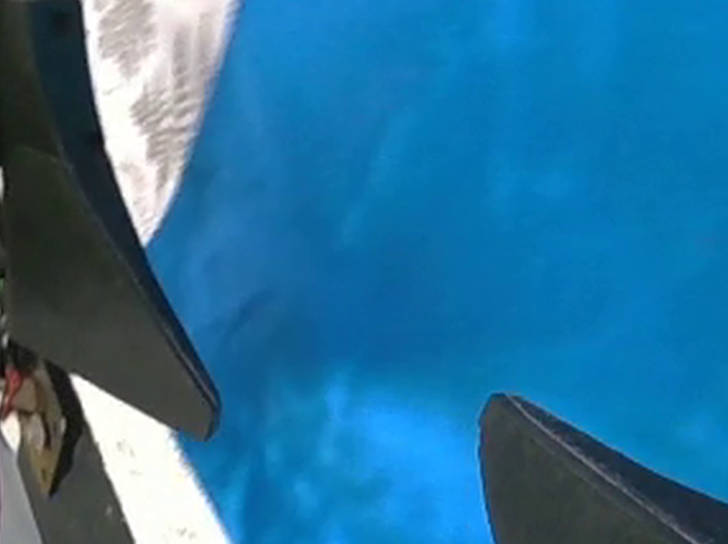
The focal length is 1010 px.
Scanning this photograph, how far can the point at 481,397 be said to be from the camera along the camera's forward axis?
0.22 m

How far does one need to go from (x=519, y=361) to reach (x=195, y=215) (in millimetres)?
145

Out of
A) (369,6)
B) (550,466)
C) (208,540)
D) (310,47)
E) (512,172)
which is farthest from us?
(208,540)

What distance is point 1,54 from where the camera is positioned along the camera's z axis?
0.25 metres

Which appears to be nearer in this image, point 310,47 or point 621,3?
point 621,3

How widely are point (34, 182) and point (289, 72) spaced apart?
2.90 inches

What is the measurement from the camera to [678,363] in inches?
6.85

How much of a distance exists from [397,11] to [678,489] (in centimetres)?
14.3

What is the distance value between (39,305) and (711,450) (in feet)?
0.59

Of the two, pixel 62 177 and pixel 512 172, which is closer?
pixel 512 172

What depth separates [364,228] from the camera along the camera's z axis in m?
0.25

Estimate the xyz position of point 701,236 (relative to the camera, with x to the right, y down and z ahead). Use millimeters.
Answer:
(53, -6, 169)

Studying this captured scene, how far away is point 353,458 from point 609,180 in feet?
0.35

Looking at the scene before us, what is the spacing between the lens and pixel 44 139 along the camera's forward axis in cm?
25.2

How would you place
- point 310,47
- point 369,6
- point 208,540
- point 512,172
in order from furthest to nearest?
1. point 208,540
2. point 310,47
3. point 369,6
4. point 512,172

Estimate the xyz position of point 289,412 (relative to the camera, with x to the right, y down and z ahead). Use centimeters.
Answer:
(-2.1, 3.9, 28.2)

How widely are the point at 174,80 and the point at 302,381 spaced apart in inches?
4.63

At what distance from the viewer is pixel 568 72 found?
0.19 metres

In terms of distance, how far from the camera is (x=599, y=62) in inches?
7.21

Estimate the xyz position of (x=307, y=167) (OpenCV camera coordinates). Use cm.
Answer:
(-1.5, -2.7, 26.2)

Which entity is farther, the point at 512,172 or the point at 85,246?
the point at 85,246

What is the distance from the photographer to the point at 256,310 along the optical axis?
0.29 metres

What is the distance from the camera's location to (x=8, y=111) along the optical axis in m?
0.26
